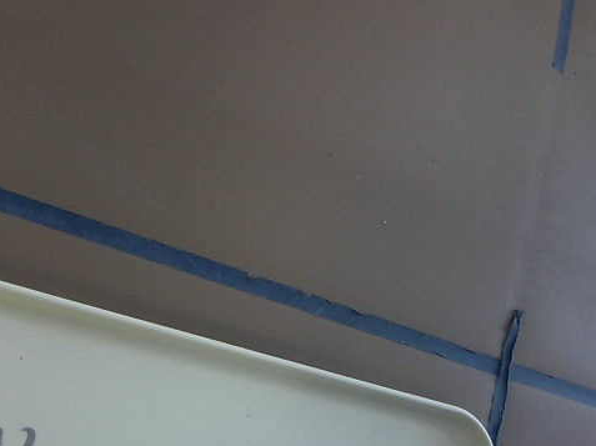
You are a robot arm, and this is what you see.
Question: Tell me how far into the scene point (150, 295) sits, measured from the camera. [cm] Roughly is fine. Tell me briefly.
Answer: Point (150, 295) has a depth from the camera of 27 centimeters.

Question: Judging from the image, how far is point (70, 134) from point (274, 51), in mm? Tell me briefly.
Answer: As the crow flies, point (70, 134) to point (274, 51) is 116 millimeters.

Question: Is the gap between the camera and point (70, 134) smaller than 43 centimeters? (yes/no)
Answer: yes

